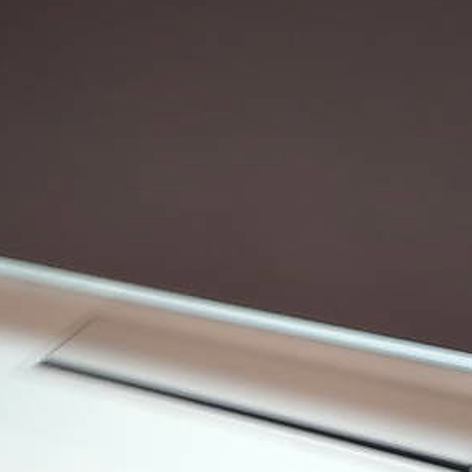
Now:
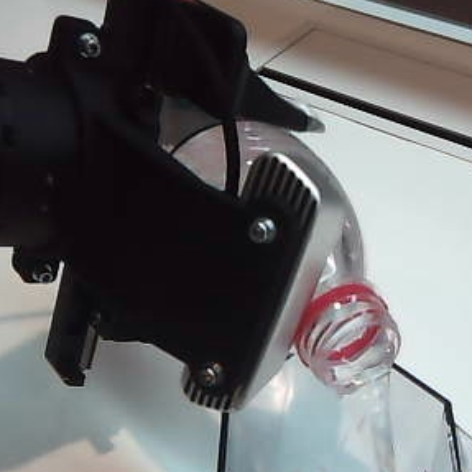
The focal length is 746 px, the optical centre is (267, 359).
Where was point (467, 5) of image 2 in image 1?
[231, 292]
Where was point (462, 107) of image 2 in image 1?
[236, 379]
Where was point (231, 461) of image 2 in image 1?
out of view
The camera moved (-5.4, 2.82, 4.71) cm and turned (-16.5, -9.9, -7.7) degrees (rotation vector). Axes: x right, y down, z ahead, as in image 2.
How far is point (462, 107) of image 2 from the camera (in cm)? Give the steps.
Match in image 1: (236, 379)
Lens distortion: small
With the camera's turn undone = (236, 379) rotated by (16.5, 9.9, 7.7) degrees = (380, 163)
Shift in x = 380 - 462 = -82 px
Pixels from centre = 380 - 267 = 113 px
Depth = (focal length * move right - pixels from centre * move ahead) / shift = (746 * (-5.4) - 113 * 4.71) / (-82) = (-4028.4 - 532.23) / (-82) = -4560.63 / (-82) = 55.6 cm
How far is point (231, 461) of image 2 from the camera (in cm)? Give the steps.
Match in image 1: out of view, so can't triangulate
Depth by eye: about 24.0 cm
